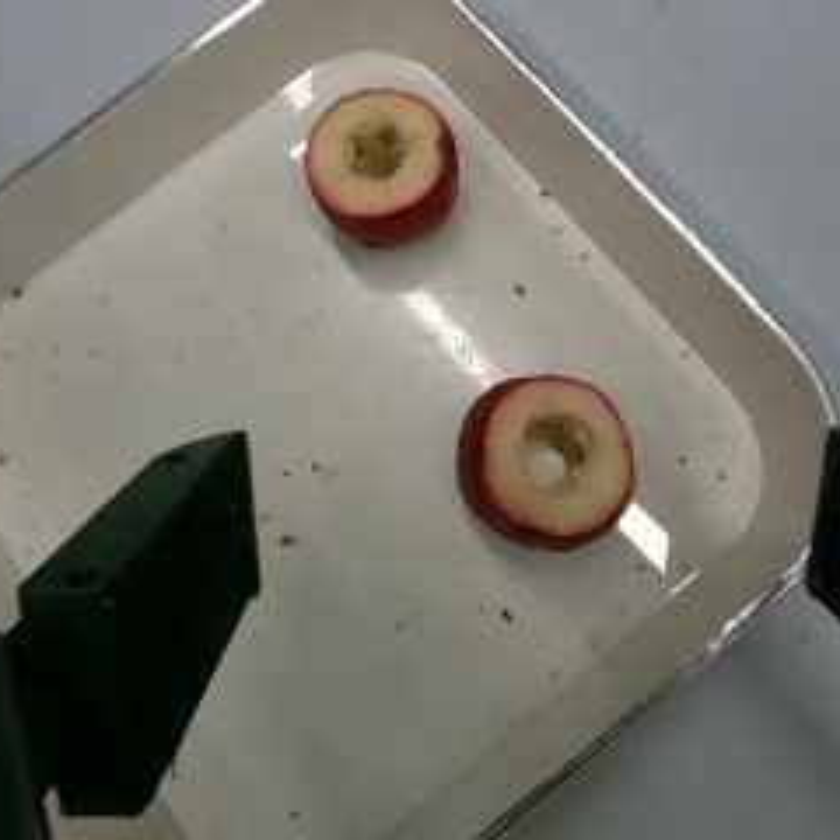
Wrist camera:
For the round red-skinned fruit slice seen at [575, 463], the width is 2.8 centimeters.
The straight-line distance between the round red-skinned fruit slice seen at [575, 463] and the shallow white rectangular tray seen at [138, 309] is 9.6 centimeters.
